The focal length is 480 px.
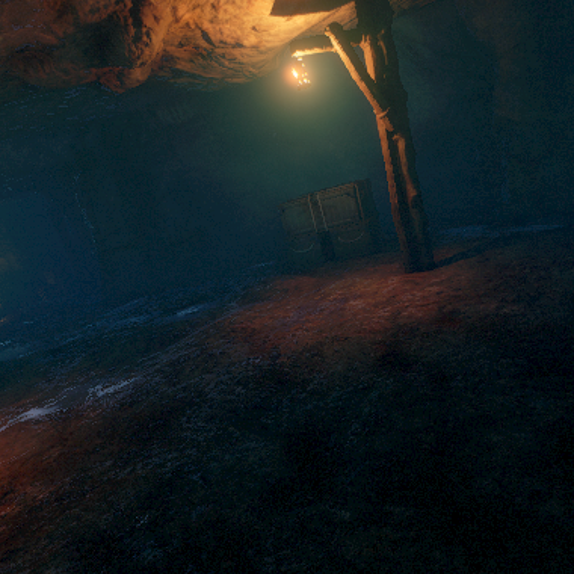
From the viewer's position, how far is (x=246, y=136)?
15.9 m

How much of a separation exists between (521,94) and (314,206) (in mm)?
4986

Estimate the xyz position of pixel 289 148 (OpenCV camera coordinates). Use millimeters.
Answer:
(63, -4312, 15891)

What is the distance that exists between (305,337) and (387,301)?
161 cm

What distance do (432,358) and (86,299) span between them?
16.9 meters

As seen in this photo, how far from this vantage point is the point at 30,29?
7051 millimetres

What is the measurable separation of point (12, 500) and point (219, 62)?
8367 mm

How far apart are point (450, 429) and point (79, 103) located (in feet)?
37.9

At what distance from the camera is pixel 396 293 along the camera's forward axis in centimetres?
793

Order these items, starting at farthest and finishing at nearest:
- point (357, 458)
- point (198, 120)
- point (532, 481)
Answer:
point (198, 120), point (357, 458), point (532, 481)

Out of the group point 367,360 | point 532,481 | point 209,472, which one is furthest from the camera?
point 367,360

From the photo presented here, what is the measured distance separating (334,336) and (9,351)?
919cm

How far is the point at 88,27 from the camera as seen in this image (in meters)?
7.43

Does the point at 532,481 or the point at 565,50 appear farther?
the point at 565,50

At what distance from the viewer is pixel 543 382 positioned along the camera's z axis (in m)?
4.11

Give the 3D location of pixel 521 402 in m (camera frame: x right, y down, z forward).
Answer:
(1.89, 0.95, 3.85)

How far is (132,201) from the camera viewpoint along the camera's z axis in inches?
601

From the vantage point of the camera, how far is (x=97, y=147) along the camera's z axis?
14.3 m

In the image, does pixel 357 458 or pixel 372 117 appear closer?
pixel 357 458

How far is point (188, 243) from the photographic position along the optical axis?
15.8m

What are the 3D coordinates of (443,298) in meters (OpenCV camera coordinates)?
(2.30, 0.20, 7.18)

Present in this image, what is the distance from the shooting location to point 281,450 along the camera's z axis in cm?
419

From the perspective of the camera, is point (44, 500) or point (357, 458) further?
point (44, 500)
